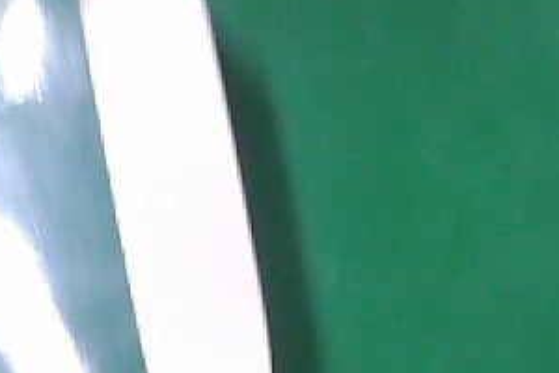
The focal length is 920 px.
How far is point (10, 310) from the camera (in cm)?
32.4
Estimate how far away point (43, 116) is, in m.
0.332
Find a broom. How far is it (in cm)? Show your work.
Position in the image: (177, 265)
Endpoints: (141, 349), (266, 326)
Size in the image = √((266 - 141)² + (349 - 326)²) = 127 px
Physical size ≈ 3.7 cm
Depth = focal length × physical size / size in the image = 920 × 3.7 / 127 = 26.8 cm
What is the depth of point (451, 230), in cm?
32.0
